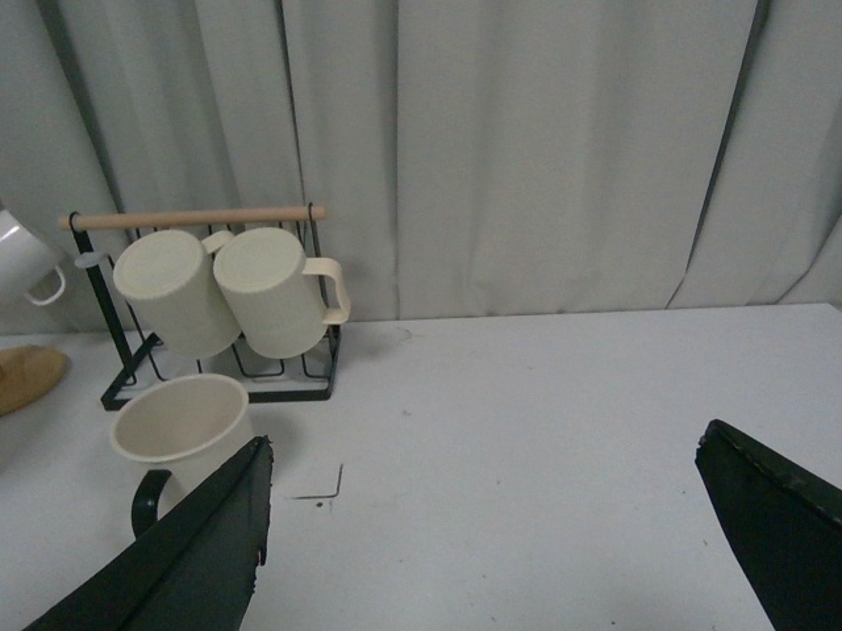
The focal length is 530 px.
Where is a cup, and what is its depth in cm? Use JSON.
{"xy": [265, 275], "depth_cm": 42.6}
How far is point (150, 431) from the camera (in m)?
0.395
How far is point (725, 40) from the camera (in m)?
0.480
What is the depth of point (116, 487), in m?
0.429
